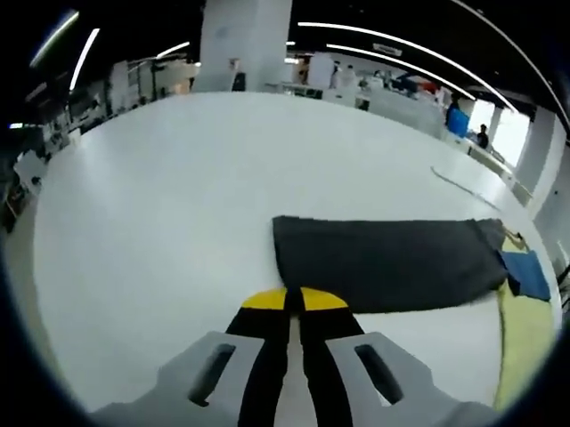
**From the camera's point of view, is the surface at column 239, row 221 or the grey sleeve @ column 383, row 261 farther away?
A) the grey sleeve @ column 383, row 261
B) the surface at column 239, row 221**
B) the surface at column 239, row 221

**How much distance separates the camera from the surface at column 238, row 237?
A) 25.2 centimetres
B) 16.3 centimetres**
B) 16.3 centimetres

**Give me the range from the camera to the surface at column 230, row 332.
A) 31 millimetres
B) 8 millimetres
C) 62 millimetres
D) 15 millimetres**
C) 62 millimetres

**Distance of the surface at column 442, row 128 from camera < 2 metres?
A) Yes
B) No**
A) Yes

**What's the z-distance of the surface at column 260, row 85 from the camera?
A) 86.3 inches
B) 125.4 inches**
A) 86.3 inches

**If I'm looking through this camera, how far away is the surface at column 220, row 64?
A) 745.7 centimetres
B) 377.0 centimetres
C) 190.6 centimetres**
C) 190.6 centimetres

